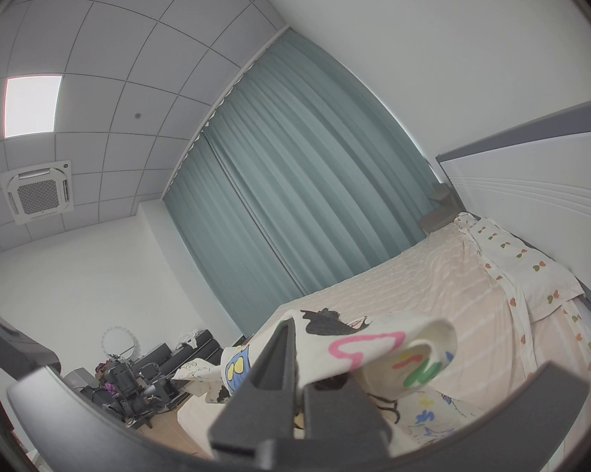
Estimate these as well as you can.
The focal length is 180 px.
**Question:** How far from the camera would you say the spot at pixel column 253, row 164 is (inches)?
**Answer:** Roughly 73.9 inches

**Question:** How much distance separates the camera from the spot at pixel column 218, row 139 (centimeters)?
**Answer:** Roughly 199.4 centimeters

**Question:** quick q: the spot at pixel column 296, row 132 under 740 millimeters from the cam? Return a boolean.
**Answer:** False

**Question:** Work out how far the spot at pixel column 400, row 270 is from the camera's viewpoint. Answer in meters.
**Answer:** Roughly 1.040 meters

